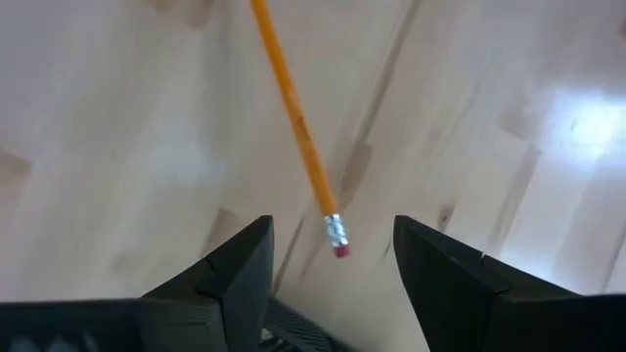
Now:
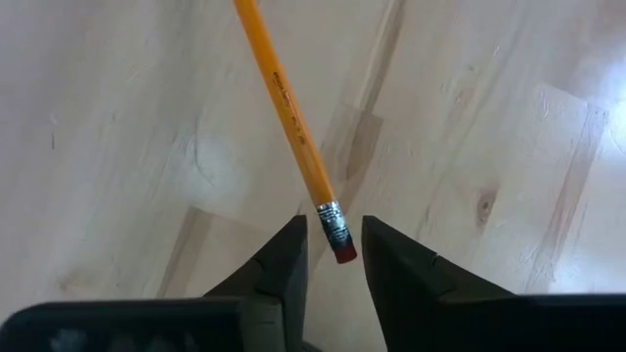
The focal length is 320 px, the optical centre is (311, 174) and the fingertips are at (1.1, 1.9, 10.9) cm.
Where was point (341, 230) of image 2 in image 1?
[340, 236]
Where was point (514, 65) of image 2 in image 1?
[474, 110]
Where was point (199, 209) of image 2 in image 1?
[227, 212]
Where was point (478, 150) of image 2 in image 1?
[443, 175]
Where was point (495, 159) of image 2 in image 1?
[455, 183]
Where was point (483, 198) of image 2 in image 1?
[443, 212]
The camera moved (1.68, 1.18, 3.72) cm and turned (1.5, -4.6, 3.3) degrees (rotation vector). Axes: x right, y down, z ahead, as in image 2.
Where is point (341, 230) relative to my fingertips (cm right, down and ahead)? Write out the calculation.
Same point in image 1: (340, 236)
Lens distortion: small
Without the rotation = (340, 236) rotated by (-1.5, 4.6, -3.3) degrees = (370, 243)
Parallax in x = 370 − 341 = 29 px
Pixels from centre = 370 − 311 = 59 px
Depth = (focal length × move right − pixels from centre × move ahead) / parallax = (320 × 1.68 − 59 × 3.72) / 29 = (537.6 − 219.48) / 29 = 318.12 / 29 = 11.0 cm
Right of the camera = (x − centre x) × depth / focal length = (341 − 311) × 11.0 / 320 = 1.0 cm
Down from the camera = (y − centre y) × depth / focal length = (230 − 174) × 11.0 / 320 = 1.9 cm
From the fingertips = (right, down, depth) − fingertips = (1.0, 1.9, 11.0) − (1.1, 1.9, 10.9) = (-0.1, 0.0, 0.1) cm
Between the fingers? yes
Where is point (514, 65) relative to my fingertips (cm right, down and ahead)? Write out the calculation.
Same point in image 1: (474, 110)
Lens distortion: small
Without the rotation = (474, 110) rotated by (-1.5, 4.6, -3.3) degrees = (503, 106)
Parallax in y = 106 − 65 = 41 px
Pixels from centre = 106 − 174 = -68 px
Depth = (focal length × move down − pixels from centre × move ahead) / parallax = (320 × 1.18 − (-68) × 3.72) / 41 = (377.6 − (-252.96)) / 41 = 630.56 / 41 = 15.4 cm
Right of the camera = (x − centre x) × depth / focal length = (514 − 311) × 15.4 / 320 = 9.8 cm
Down from the camera = (y − centre y) × depth / focal length = (65 − 174) × 15.4 / 320 = -5.2 cm
From the fingertips = (right, down, depth) − fingertips = (9.8, -5.2, 15.4) − (1.1, 1.9, 10.9) = (8.7, -7.1, 4.5) cm
Between the fingers? no
